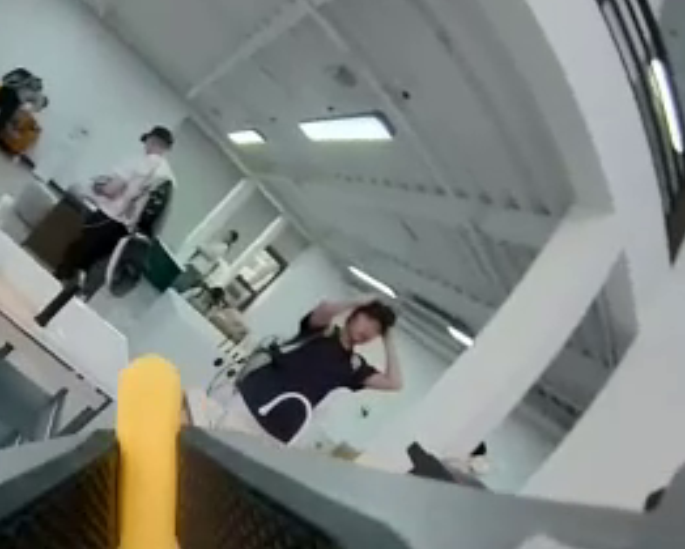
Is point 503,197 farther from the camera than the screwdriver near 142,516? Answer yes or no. yes
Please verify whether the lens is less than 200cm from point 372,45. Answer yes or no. no
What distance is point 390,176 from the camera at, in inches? 153.1in
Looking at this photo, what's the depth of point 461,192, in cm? 329.8cm
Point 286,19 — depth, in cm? 236.6cm
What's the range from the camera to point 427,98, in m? 2.594m
